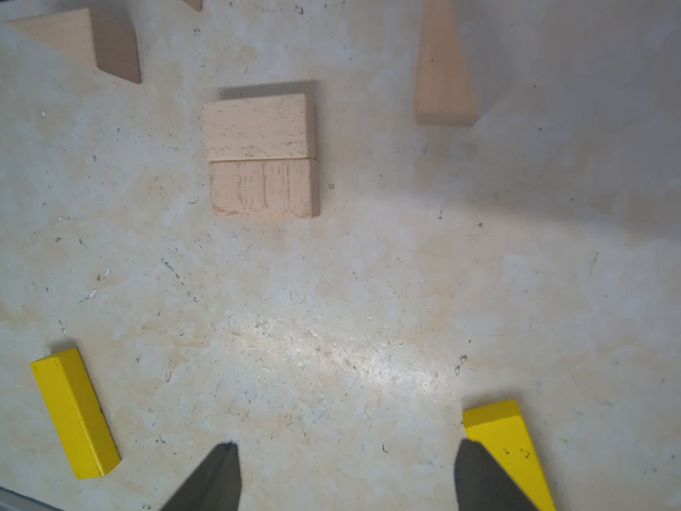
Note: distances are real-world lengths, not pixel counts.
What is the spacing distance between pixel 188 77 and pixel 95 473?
0.266 metres

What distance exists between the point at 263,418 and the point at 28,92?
25.2 cm

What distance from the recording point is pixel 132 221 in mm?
229

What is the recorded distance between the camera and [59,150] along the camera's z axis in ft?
0.765

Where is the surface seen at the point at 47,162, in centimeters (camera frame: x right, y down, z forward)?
(-19.7, -5.9, 23.8)

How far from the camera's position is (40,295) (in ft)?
0.872

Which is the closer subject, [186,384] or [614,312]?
[614,312]

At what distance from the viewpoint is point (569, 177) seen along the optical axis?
6.17 inches

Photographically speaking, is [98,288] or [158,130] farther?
[98,288]

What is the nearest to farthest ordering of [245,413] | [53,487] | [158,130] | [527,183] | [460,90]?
1. [460,90]
2. [527,183]
3. [158,130]
4. [245,413]
5. [53,487]

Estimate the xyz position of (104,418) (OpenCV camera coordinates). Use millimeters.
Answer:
(-176, 112, 267)

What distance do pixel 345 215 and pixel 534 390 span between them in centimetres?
13.3

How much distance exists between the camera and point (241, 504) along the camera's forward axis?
10.03 inches

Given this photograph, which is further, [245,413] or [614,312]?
[245,413]

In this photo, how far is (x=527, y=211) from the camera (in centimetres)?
16.5

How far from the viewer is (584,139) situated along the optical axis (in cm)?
15.2

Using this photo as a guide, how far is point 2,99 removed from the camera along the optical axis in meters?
0.237

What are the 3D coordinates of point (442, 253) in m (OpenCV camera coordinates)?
(0.054, -0.001, 0.180)

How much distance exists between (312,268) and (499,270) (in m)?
0.101

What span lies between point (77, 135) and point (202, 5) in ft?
0.384

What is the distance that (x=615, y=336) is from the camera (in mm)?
166

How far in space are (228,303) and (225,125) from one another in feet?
0.331

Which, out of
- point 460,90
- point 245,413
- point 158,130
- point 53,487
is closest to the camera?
point 460,90
